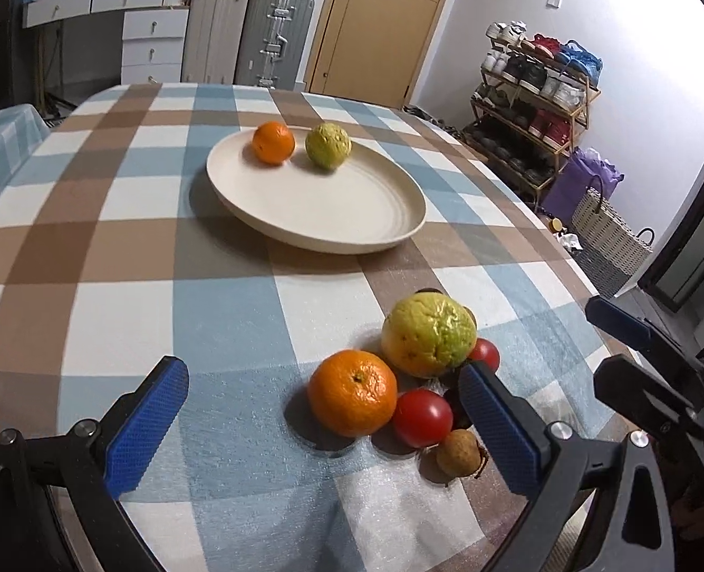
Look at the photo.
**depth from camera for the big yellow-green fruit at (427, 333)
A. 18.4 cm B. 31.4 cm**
A. 18.4 cm

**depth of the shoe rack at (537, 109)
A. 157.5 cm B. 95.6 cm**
A. 157.5 cm

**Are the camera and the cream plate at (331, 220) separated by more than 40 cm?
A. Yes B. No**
B. No

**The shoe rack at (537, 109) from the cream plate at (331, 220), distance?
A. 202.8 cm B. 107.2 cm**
A. 202.8 cm

